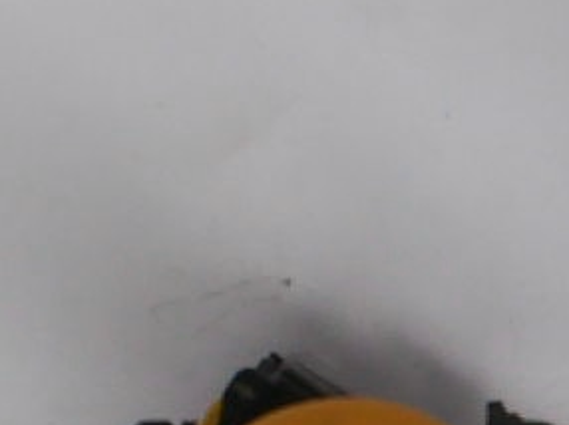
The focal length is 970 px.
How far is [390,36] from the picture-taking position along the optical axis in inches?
6.99

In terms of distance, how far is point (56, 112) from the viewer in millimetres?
177

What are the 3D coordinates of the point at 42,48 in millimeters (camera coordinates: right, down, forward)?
(-43, -29, 179)

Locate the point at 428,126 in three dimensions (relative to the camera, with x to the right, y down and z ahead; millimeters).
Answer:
(26, -16, 176)

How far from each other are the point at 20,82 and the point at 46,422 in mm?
60

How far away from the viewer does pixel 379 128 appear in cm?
17.6

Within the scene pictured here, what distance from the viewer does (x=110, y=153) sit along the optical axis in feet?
0.577

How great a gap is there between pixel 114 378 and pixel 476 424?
6.4cm

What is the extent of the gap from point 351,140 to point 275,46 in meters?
0.022

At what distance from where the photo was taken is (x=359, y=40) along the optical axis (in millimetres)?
178

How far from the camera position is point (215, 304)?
172 mm

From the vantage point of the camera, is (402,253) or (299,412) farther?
(402,253)

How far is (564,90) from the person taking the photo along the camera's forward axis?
0.176 metres

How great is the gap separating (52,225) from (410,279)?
0.064 m

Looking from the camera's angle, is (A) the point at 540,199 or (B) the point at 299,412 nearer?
(B) the point at 299,412

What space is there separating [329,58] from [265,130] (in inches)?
0.68

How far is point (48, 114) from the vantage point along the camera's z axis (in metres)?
0.177

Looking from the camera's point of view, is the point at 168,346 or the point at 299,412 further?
the point at 168,346

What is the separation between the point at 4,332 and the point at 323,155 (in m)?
0.064

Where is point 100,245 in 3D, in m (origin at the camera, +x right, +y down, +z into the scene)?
(-0.032, 0.006, 0.174)

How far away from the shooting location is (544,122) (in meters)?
0.175
